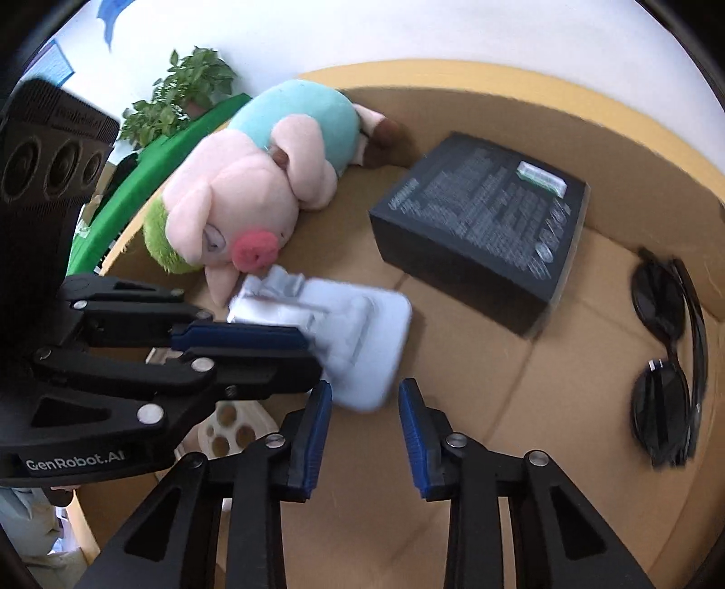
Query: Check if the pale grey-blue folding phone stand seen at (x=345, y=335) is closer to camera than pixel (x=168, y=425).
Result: No.
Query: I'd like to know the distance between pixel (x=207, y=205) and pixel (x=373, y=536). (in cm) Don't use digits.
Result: Nineteen centimetres.
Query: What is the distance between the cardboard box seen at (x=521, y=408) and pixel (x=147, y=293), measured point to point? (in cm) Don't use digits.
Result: Nineteen centimetres.
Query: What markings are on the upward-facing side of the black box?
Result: It has lines of small pale printed text, some symbols and a light-coloured label.
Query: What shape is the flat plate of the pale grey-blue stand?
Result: It is roughly rectangular with rounded corners.
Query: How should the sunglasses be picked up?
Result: Grip them gently by the frame or folded arms, and avoid pressing on or scratching the lenses.
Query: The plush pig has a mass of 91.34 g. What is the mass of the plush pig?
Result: The plush pig has a mass of 91.34 g.
